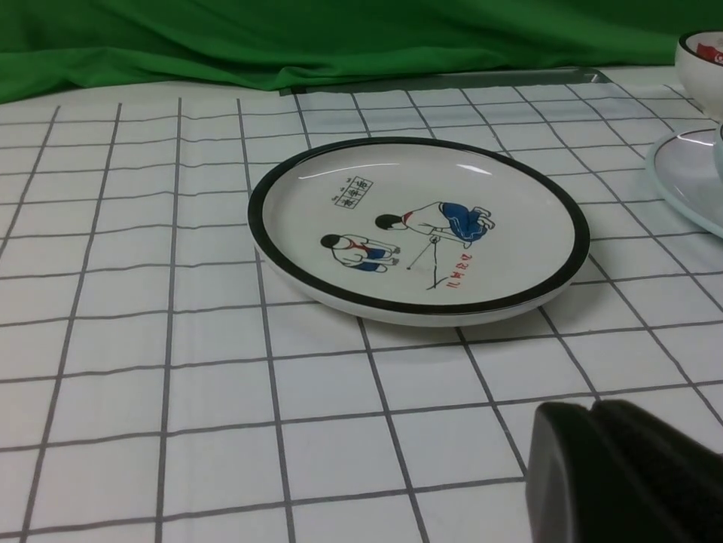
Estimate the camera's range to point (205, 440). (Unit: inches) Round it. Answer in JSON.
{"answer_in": 11}
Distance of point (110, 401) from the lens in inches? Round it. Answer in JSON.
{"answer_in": 11}
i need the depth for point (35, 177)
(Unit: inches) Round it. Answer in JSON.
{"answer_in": 17}
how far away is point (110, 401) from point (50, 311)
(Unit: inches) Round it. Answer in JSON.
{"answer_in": 3}
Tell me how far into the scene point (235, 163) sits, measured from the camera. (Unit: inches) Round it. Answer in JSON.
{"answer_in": 18}
